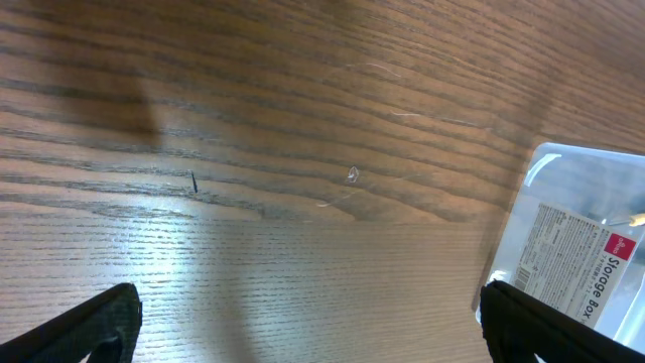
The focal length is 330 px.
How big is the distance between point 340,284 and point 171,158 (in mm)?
133

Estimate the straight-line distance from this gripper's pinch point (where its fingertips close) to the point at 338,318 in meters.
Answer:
0.148

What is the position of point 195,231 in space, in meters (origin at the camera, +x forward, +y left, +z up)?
(0.171, 0.068, -0.026)

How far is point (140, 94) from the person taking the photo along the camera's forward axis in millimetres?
143

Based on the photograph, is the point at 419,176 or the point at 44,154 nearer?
the point at 44,154

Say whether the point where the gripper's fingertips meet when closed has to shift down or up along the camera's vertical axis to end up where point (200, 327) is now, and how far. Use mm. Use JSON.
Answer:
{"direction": "down", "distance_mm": 50}

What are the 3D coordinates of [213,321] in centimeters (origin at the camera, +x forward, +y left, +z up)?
(19.1, 6.5, -8.1)

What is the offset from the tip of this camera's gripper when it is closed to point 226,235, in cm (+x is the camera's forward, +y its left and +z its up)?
(8.3, 5.2, 0.5)

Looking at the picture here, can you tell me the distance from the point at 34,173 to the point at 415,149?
0.198 metres

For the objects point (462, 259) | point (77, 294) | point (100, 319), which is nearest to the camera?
point (100, 319)

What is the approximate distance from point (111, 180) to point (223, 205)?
0.052 meters

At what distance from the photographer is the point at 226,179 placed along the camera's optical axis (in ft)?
0.555

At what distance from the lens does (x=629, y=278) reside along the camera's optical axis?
7.25 inches

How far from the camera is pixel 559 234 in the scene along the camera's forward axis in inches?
8.63

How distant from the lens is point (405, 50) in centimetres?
18.8

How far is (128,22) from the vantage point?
0.134 metres

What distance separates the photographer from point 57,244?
147mm

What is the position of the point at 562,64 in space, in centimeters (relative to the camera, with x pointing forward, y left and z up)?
(24.4, -18.0, 8.9)

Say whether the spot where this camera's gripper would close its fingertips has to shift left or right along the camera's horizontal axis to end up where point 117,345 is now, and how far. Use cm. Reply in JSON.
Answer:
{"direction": "left", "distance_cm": 4.5}

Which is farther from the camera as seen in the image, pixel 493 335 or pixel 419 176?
pixel 419 176

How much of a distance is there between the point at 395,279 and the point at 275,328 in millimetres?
92

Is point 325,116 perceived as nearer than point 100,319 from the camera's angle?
No

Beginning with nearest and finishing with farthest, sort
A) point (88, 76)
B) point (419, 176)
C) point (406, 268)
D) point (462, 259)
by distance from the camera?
1. point (88, 76)
2. point (419, 176)
3. point (406, 268)
4. point (462, 259)

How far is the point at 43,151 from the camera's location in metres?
0.135

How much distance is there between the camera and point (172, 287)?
0.175 metres

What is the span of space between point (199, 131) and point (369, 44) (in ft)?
0.331

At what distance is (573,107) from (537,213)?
10.1cm
